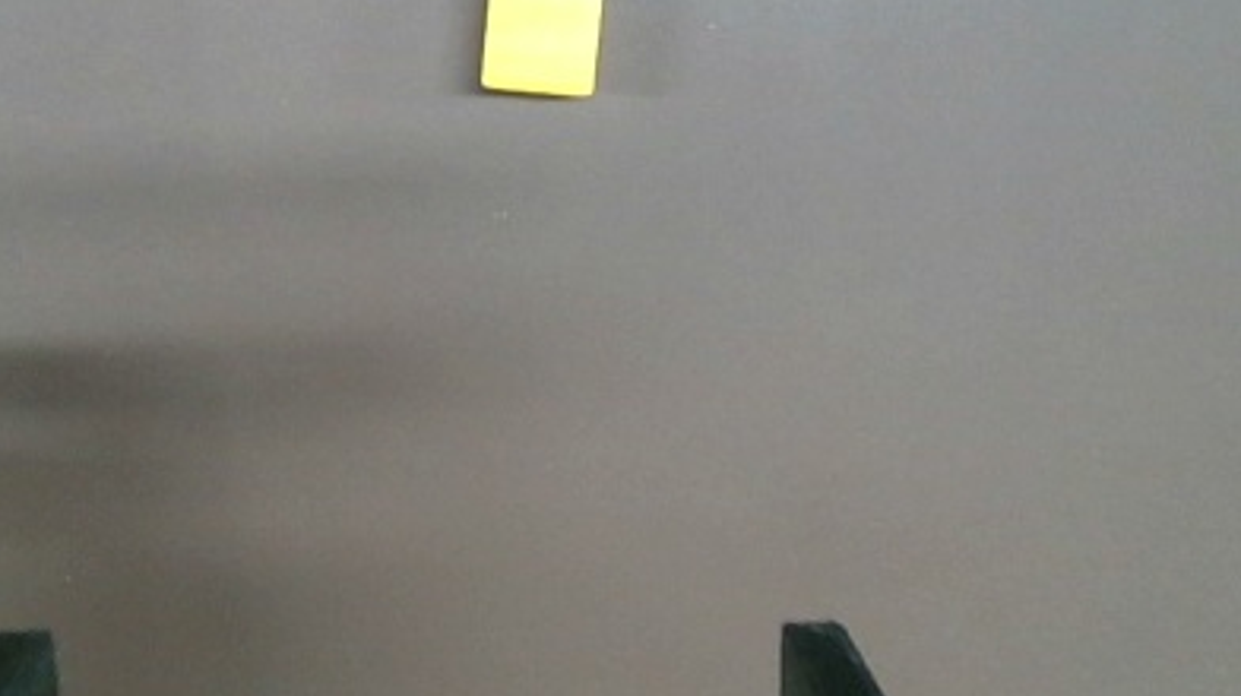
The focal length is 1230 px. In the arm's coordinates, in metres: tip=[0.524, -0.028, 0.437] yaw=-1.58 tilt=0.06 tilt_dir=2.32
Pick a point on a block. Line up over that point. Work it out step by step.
Block: pixel (539, 52)
Spot straight below the gripper: (509, 182)
Gap right in the picture ≈ 0.015 m
Gap up in the picture ≈ 0.064 m
Picture right, in the arm's axes = (cos(yaw), sin(yaw)) = (cos(-1.58), sin(-1.58)) = (-0.009, -1.000)
Picture up, in the arm's axes = (-sin(yaw), cos(yaw)) = (1.000, -0.009)
Move = gap right * picture right + gap up * picture up = 0.015 * (-0.009, -1.000) + 0.064 * (1.000, -0.009) = (0.064, -0.016) m
Goal = tip + move = (0.524, -0.028) + (0.064, -0.016) = (0.588, -0.044) m
Distance to move = sqrt(0.064^2 + (-0.016)^2) = 0.066 m
Already lined up (within 0.02 m)? 0.066 >= 0.02, so no
